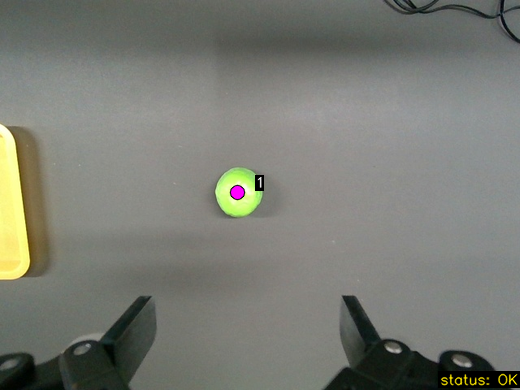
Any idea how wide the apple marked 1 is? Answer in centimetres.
~7.1 cm.
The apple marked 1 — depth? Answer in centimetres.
~45.3 cm.
